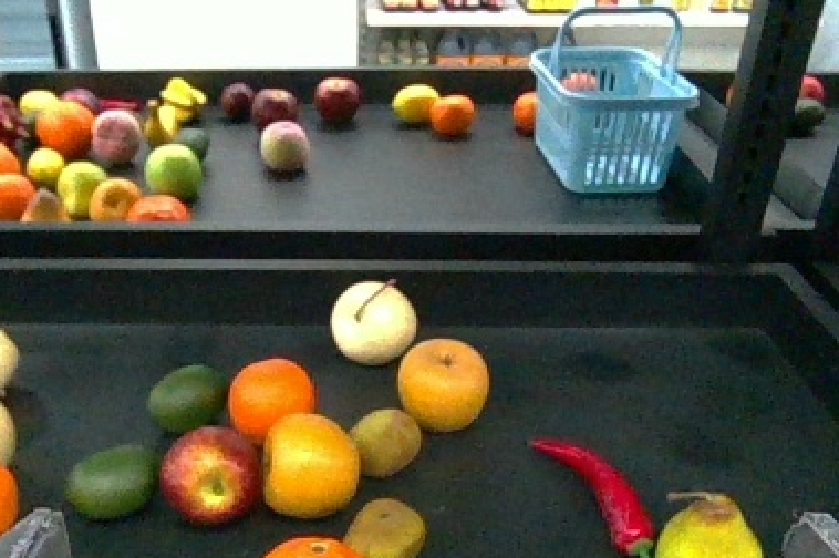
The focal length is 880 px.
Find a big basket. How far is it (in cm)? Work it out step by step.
Location: (605, 138)
Edge pixels: (539, 99), (696, 99)
Size in pixels = 696 − 539 = 157 px
Actual size ≈ 25.4 cm
Depth = focal length × actual size ÷ size in pixels = 880 × 25.4 ÷ 157 = 142.4 cm
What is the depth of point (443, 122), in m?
1.611
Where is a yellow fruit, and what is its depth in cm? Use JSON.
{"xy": [415, 102], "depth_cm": 167.8}
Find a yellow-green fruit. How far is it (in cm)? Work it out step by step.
Location: (709, 552)
Edge pixels: (656, 549), (760, 549)
Size in pixels = 760 − 656 = 104 px
Actual size ≈ 7.4 cm
Depth = focal length × actual size ÷ size in pixels = 880 × 7.4 ÷ 104 = 62.6 cm
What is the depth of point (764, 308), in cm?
100.2
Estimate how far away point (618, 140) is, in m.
1.350
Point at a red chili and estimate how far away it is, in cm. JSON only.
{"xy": [629, 525], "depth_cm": 70.0}
